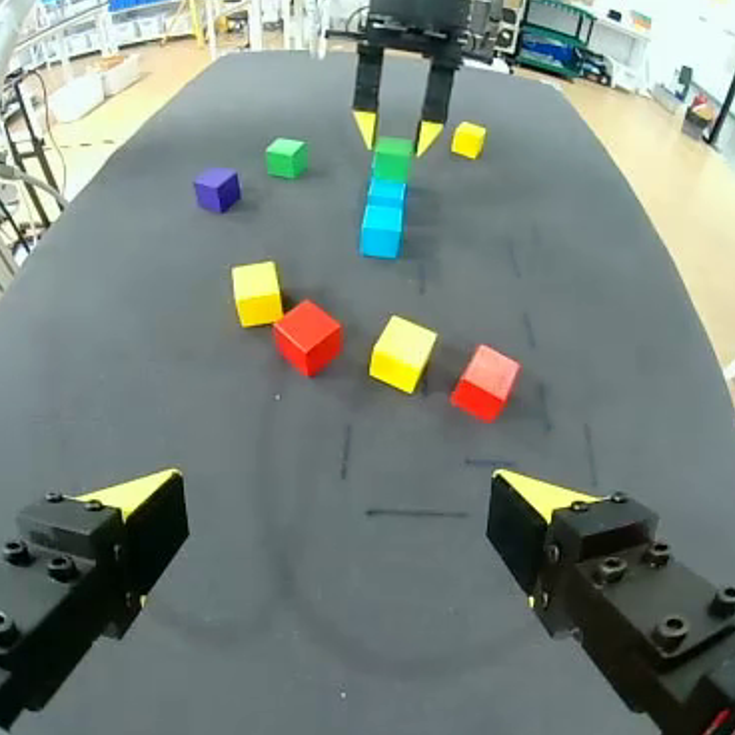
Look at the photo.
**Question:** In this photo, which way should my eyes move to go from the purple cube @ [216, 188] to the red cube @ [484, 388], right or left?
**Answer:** right

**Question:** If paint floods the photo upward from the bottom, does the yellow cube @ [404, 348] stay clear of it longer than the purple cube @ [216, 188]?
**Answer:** no

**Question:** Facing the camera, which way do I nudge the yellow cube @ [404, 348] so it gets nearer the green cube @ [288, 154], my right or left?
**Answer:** right

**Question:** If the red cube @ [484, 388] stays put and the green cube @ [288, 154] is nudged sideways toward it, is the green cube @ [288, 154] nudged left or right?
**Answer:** right

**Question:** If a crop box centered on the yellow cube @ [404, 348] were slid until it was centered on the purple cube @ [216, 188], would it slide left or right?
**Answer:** left

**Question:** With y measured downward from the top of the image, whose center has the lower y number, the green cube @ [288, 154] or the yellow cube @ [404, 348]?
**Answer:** the green cube

